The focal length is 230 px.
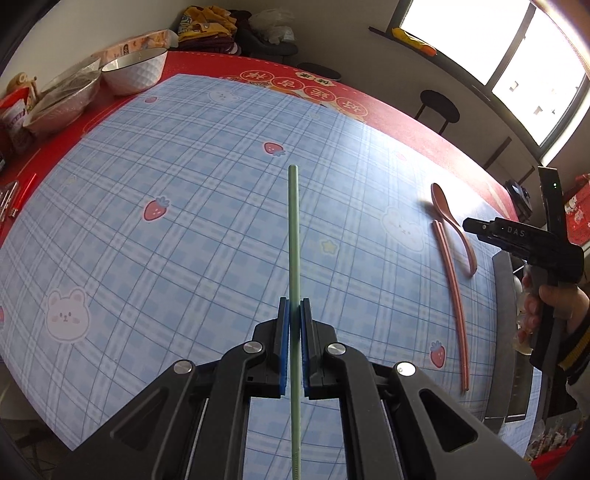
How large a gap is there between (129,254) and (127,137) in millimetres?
196

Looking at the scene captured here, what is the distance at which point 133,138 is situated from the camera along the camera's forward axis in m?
0.232

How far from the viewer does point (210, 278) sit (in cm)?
17.5

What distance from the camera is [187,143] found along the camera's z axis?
24.4 centimetres

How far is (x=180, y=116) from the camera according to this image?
0.889 ft

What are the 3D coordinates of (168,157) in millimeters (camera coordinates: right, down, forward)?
(-149, -105, 227)

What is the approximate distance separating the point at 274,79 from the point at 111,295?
49.1 centimetres

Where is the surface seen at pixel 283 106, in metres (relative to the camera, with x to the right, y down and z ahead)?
(-0.017, -0.235, 0.333)

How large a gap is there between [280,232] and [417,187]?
0.241m

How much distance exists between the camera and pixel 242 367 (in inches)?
2.61

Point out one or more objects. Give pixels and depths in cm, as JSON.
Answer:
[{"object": "green chopstick", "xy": [294, 236], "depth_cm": 13.9}, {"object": "counter", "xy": [184, 207], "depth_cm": 20.1}]

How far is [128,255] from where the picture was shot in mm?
164

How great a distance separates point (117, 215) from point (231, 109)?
236 millimetres

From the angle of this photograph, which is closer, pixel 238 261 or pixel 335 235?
pixel 238 261

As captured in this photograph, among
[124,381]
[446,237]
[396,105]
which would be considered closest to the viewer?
[124,381]

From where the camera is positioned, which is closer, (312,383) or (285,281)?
(312,383)

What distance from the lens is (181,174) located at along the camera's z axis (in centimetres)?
21.9

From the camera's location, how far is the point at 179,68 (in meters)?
0.372
